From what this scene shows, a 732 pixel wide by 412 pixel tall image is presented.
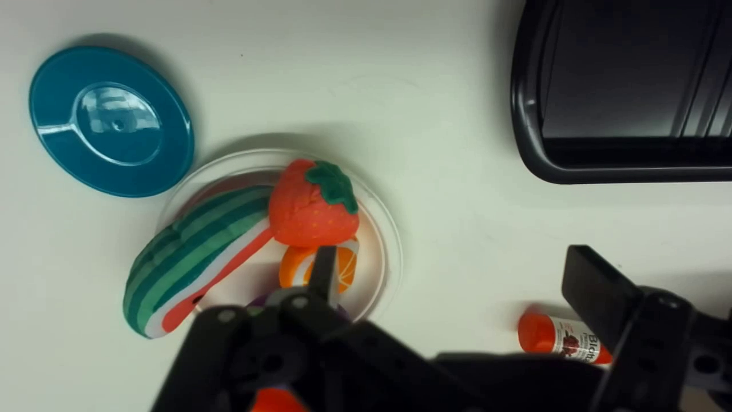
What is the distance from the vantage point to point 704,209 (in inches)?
12.98

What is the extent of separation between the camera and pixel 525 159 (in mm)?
274

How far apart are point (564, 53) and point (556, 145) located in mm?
58

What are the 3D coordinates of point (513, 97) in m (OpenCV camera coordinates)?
(0.089, -0.067, 0.256)

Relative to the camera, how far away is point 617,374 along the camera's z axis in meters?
0.079

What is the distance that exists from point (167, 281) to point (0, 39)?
6.93 inches

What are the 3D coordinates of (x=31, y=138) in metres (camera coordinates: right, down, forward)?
(-0.223, -0.046, 0.278)

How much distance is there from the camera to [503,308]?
363 mm

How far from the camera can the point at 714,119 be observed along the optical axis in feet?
0.939

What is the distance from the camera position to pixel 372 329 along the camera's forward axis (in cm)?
9.7

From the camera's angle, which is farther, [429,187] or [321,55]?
[429,187]

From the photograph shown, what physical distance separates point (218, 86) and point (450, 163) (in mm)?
166

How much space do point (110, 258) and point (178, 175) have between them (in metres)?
0.098

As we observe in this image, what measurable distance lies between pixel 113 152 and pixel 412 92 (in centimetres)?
20.3

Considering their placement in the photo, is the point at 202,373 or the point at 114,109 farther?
the point at 114,109

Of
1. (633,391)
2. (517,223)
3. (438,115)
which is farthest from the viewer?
(517,223)

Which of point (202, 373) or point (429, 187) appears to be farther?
point (429, 187)

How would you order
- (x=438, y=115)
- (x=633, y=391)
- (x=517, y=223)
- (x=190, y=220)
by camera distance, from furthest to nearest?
(x=517, y=223) → (x=438, y=115) → (x=190, y=220) → (x=633, y=391)

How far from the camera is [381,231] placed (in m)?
0.305

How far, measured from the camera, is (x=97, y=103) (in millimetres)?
265

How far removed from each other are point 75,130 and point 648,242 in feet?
1.413

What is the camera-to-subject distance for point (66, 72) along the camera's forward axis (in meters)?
0.254

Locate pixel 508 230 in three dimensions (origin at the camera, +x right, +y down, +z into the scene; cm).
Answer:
(11.0, 1.8, 33.0)
